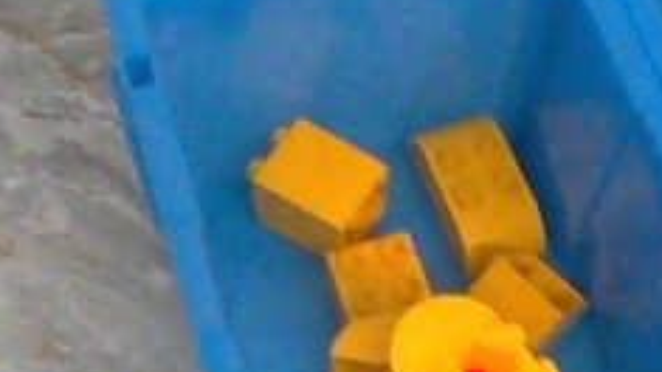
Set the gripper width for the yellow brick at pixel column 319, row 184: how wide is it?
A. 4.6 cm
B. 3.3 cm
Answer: A
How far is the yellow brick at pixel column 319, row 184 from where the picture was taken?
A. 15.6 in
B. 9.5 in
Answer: A
